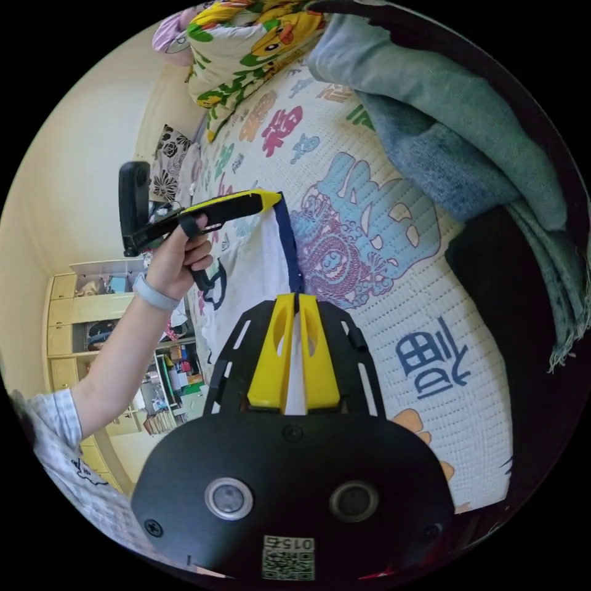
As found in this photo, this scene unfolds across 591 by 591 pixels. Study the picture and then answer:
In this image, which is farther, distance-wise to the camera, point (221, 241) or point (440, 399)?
point (221, 241)

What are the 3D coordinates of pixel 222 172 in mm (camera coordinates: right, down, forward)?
(-233, -399, 427)

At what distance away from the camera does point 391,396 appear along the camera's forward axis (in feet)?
0.46

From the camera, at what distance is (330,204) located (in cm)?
17.5

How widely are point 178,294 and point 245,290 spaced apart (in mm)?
134

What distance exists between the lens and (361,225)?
0.15 metres

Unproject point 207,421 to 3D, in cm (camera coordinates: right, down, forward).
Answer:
(-3.0, 4.0, 4.5)

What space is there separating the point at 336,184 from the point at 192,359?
284.1cm

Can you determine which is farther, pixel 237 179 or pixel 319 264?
pixel 237 179

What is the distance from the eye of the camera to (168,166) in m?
0.89

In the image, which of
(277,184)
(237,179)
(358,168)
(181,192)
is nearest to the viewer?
(358,168)

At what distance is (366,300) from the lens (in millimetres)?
157

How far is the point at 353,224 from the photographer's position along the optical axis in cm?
15.9

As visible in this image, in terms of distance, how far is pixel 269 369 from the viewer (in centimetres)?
7.0

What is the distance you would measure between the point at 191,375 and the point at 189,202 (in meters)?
2.37

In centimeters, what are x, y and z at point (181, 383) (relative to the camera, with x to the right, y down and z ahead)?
(-169.7, 120.5, 204.1)

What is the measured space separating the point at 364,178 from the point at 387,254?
0.08m

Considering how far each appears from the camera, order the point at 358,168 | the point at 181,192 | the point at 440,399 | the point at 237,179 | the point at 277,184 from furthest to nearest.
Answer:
the point at 181,192, the point at 237,179, the point at 277,184, the point at 358,168, the point at 440,399

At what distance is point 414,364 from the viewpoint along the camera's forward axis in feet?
0.41

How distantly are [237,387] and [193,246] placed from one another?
0.664ft

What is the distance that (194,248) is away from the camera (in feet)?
0.66

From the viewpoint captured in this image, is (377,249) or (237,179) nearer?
(377,249)
